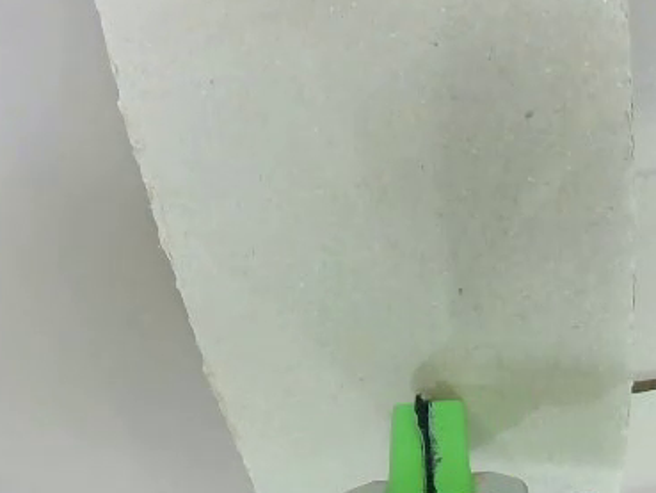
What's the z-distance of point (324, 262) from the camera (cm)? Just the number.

13.9

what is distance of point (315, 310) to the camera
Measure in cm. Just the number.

14.5

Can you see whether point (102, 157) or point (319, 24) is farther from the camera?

point (102, 157)

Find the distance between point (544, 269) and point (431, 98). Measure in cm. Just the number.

4.2

